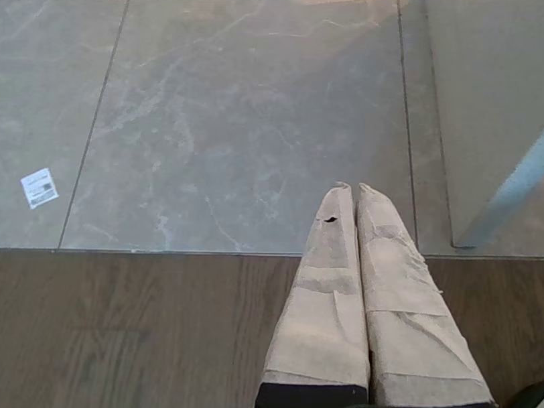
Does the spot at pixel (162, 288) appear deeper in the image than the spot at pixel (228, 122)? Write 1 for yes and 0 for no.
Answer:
0
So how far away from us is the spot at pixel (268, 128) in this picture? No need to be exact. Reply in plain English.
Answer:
It's 85 cm away.
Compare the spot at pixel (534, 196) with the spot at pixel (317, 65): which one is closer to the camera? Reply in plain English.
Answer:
The spot at pixel (534, 196).
